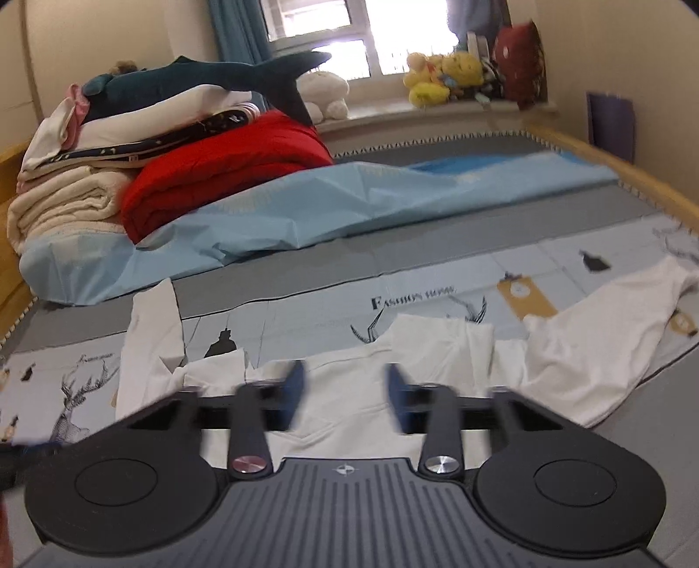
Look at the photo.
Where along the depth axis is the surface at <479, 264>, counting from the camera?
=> 19.3 in.
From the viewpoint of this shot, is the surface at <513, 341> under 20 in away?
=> Yes.
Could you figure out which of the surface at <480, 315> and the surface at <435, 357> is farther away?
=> The surface at <480, 315>.
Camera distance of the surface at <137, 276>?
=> 25.5 in.
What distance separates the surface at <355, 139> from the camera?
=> 45.7 in.
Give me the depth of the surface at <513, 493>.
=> 1.8 in.
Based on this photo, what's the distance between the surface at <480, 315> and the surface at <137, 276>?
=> 28.6 in.
